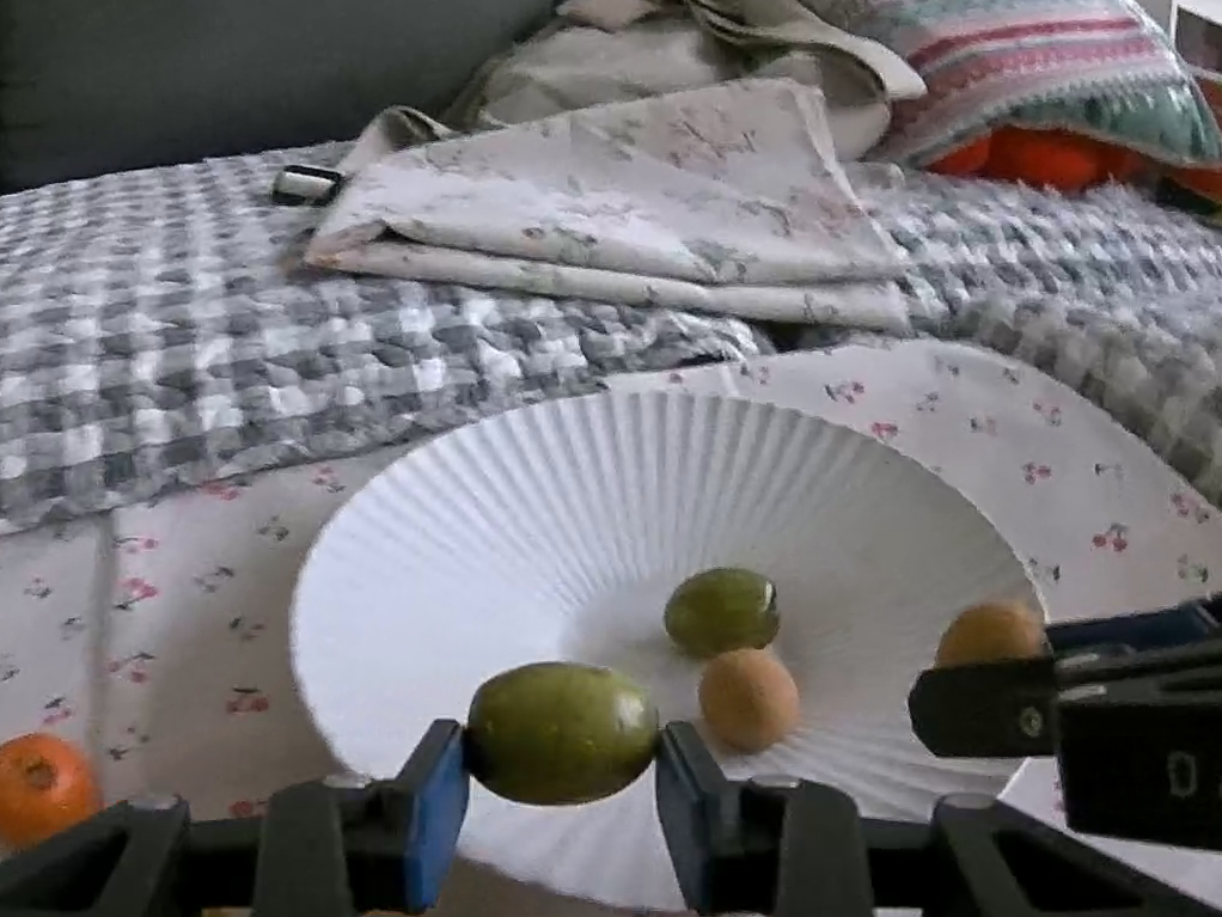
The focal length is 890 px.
- the brown fruit near 750,697 camera range: 23.7 cm
- the orange near 38,787 camera range: 20.7 cm
- the striped pillow near 995,16 camera range: 52.8 cm
- the green fruit near 720,610 camera range: 26.4 cm
- the white ribbed plate near 527,505 camera range: 30.8 cm
- the grey checked blanket near 98,350 camera range: 36.4 cm
